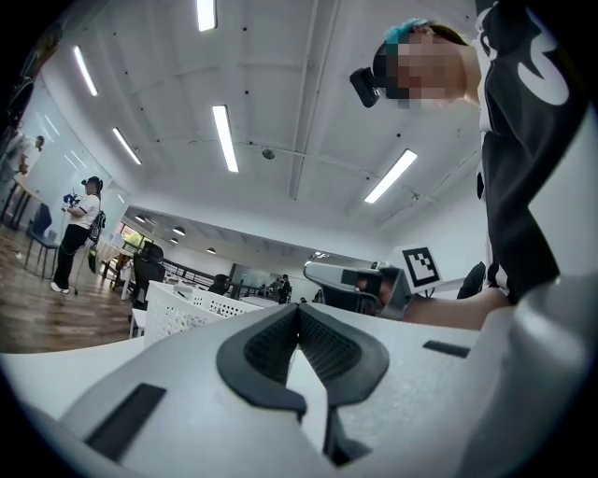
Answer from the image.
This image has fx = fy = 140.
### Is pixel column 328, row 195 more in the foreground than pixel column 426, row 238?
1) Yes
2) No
2

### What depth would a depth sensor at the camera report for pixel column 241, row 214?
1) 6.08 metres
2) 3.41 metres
2

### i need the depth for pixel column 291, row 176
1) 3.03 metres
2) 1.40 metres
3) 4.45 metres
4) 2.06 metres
1

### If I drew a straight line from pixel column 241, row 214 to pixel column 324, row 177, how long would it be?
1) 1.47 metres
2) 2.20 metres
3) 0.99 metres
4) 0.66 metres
2

